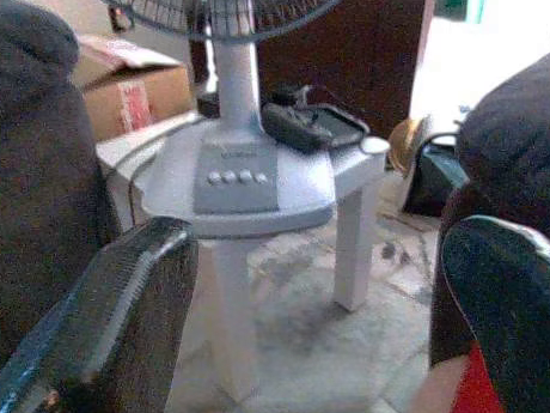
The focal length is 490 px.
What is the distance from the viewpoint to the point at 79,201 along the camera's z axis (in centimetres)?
75.8

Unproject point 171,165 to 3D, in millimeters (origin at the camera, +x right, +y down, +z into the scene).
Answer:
(-137, -54, 650)

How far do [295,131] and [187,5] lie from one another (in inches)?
8.99

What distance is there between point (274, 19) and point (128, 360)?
45.9cm

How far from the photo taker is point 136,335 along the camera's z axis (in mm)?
67

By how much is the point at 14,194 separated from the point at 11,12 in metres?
0.23

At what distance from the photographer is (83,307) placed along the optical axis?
0.216ft

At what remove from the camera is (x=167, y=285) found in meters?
0.08

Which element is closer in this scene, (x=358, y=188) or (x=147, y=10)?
(x=147, y=10)

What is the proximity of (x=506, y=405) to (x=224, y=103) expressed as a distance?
2.009ft

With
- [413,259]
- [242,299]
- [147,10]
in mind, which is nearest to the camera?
[147,10]

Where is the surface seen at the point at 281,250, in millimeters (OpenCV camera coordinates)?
(15, 97, 1073)

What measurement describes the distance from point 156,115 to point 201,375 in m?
0.47

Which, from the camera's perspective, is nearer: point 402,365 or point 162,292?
point 162,292

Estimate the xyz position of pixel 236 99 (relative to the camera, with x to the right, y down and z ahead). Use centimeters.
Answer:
(-5.2, -14.3, 65.0)

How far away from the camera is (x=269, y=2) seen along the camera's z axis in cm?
46.6

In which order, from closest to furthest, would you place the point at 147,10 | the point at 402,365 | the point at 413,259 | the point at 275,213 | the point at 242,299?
1. the point at 147,10
2. the point at 275,213
3. the point at 242,299
4. the point at 402,365
5. the point at 413,259

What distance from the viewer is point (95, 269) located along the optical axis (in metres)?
0.07

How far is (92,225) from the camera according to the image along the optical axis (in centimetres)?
79.4

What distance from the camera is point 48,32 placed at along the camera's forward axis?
0.62 metres

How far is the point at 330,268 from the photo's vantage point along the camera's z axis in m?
1.02

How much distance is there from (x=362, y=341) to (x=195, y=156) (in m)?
0.47

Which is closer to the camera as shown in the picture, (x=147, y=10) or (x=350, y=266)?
(x=147, y=10)
